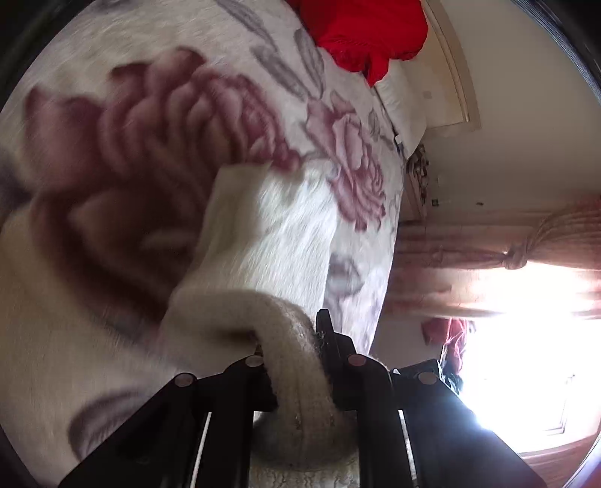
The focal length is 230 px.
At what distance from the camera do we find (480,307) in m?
1.130

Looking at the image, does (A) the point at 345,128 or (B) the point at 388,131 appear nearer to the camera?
(A) the point at 345,128

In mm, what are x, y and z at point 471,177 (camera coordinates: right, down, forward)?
(1434, -649, 1438)

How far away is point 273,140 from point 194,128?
0.142 meters

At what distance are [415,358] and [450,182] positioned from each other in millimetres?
1448

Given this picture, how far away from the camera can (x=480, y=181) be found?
1429mm

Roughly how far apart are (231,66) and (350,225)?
0.441 meters

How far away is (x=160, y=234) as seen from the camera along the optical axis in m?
0.192

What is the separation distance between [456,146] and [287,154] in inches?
65.07

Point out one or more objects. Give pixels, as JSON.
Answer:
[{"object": "blanket", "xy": [124, 124]}]

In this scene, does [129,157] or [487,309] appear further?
[487,309]

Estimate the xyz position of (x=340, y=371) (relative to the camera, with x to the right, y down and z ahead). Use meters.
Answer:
(0.014, 0.043, 0.075)

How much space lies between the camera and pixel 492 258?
3.833 ft

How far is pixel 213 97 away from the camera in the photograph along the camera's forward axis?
9.04 inches

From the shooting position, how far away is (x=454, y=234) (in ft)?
4.790

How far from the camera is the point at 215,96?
0.761 ft

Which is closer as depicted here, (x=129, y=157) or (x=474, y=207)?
(x=129, y=157)

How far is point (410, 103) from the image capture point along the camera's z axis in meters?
0.977
